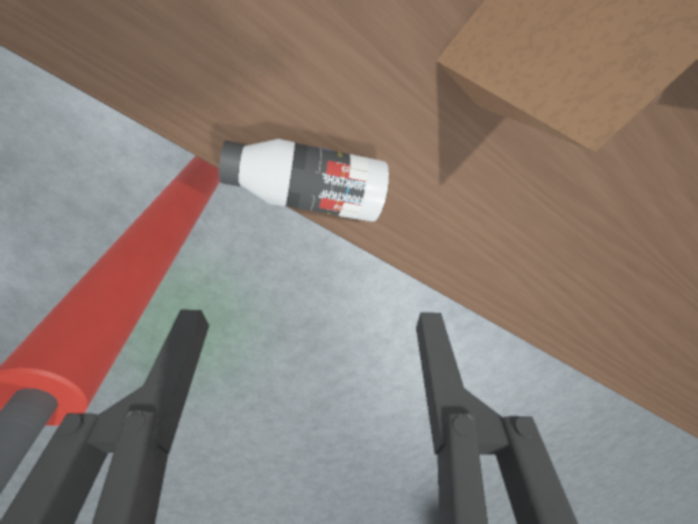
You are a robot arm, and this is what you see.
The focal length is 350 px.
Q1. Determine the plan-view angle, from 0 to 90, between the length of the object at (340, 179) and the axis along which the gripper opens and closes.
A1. 12°.

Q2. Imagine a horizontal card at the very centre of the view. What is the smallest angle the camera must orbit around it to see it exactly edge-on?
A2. 57°.

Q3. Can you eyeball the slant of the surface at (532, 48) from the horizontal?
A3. 70°.

